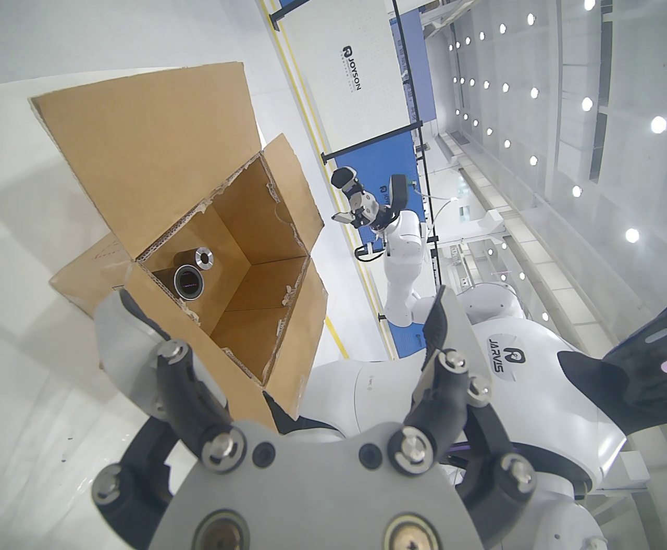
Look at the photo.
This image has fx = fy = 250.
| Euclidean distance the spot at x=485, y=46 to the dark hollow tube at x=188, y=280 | 309.2in |
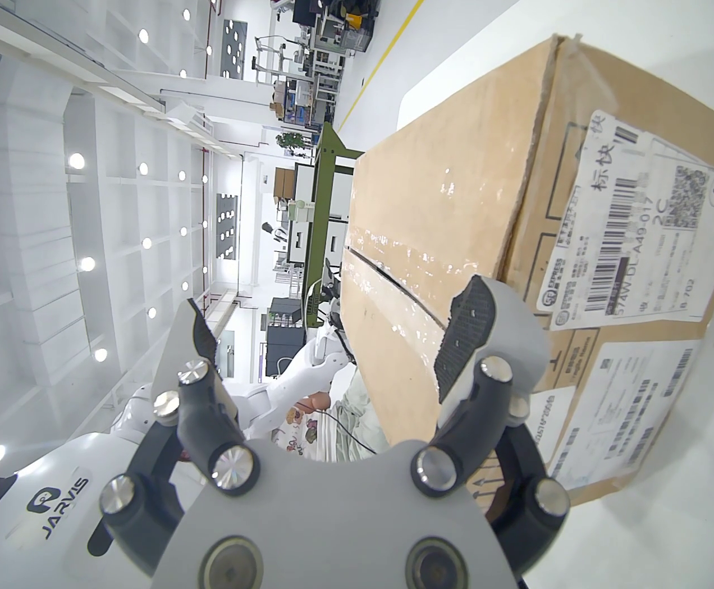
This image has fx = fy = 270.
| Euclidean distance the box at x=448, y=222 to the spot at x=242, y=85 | 251.3in |
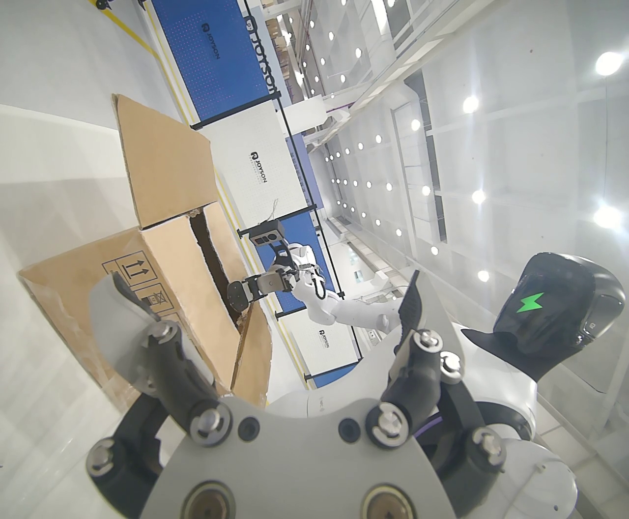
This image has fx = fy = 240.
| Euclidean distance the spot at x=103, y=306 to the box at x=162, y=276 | 6.5in |
